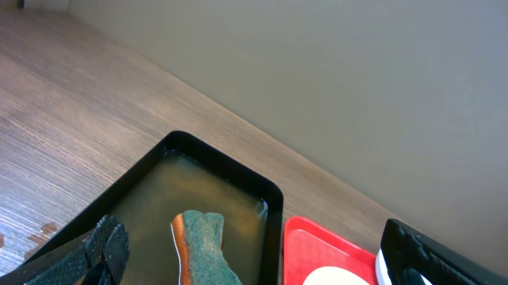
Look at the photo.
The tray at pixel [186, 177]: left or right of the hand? left
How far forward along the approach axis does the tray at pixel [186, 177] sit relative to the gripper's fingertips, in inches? 9 in
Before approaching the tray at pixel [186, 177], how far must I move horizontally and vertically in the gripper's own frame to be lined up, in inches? left: 4 in / down: 5 in
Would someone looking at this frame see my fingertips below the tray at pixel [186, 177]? yes
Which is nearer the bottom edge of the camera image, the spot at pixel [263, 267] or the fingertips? the spot at pixel [263, 267]
